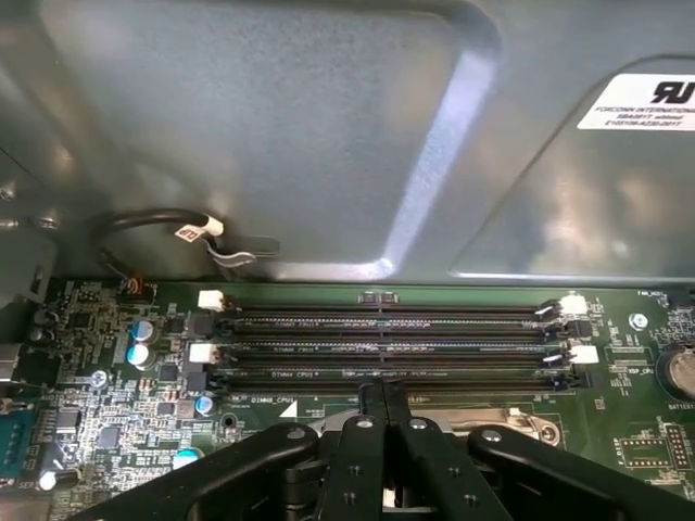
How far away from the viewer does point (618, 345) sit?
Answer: Around 0.187 m.
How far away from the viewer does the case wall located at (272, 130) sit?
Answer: Around 0.104 m.
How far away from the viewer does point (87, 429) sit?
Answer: Around 0.157 m.
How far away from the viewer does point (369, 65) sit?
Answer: Around 0.085 m.
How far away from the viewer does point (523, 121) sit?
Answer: Around 0.096 m.
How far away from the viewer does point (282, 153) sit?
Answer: Around 0.112 m.
